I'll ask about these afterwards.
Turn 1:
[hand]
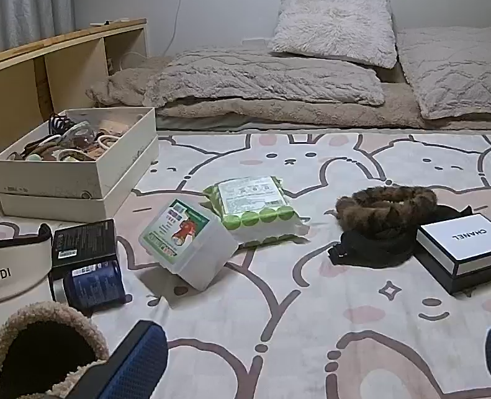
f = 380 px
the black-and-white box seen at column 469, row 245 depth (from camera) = 41.5 cm.
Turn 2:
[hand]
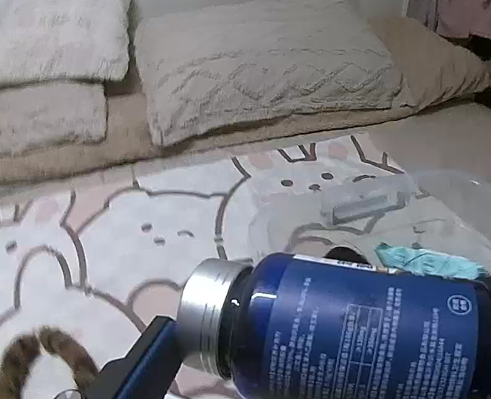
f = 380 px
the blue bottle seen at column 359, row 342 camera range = 8.9 cm.
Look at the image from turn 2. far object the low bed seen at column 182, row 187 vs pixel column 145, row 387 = The low bed seen at column 182, row 187.
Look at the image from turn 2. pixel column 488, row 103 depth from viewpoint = 110.4 cm.
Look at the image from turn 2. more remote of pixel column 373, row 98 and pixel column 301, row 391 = Pixel column 373, row 98.
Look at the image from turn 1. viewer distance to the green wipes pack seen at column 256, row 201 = 57.5 cm.
